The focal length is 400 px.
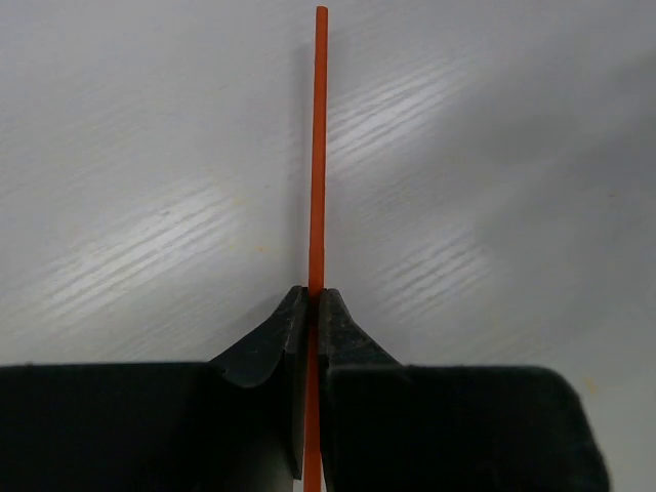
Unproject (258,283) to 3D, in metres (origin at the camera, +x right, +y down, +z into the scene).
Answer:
(-0.028, 0.012, 0.157)

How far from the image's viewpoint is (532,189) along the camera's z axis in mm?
171

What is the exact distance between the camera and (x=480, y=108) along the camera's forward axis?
0.540ft

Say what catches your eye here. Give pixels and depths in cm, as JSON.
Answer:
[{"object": "orange utensil", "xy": [318, 154], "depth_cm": 15.0}]

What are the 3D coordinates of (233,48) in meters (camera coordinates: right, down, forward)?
(-0.037, -0.076, 0.149)

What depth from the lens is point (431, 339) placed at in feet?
0.56

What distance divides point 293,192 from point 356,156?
0.03 m

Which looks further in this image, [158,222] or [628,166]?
[628,166]

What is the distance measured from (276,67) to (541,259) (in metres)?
0.14

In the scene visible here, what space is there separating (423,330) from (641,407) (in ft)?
0.38

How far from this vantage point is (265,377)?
6.6 centimetres

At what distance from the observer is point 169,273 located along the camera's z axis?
152mm

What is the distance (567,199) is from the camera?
173 mm

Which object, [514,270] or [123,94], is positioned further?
[514,270]

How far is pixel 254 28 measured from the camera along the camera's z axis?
15.0 cm

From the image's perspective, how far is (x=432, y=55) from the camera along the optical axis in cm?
16.0

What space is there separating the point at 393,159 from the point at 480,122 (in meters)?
0.04
